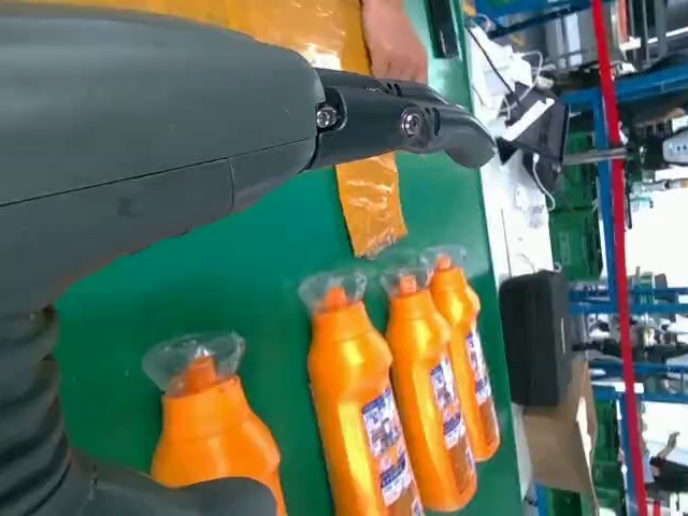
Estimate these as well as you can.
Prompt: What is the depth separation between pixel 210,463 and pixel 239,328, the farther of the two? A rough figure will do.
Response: ~8 cm.

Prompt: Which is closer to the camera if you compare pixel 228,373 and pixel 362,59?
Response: Pixel 228,373.

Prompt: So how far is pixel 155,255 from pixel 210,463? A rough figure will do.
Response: ~13 cm.

